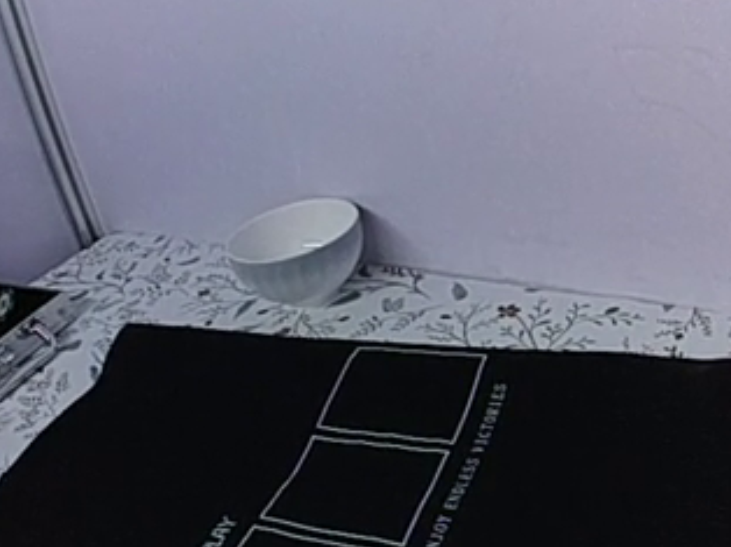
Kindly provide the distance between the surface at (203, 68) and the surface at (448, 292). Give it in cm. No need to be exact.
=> 32
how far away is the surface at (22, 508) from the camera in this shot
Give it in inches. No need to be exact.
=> 20
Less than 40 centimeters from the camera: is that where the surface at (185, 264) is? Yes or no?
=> no
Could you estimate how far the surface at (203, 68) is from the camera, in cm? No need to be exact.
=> 73
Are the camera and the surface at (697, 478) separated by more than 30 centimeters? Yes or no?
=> yes
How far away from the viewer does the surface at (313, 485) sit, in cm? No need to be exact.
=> 46
